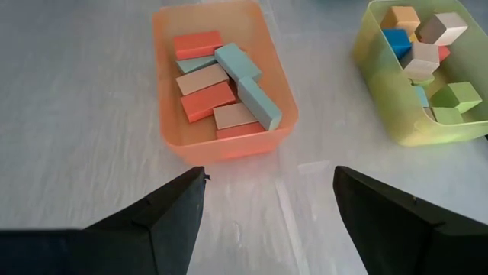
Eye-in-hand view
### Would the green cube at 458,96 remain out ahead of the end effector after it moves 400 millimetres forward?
No

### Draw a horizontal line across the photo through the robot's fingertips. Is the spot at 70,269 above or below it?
In the photo, the spot at 70,269 is below the robot's fingertips.

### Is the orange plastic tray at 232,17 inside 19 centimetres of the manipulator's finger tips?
No

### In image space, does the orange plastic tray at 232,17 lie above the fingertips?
Yes.

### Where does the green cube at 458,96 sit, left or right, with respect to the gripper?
Easy: right.

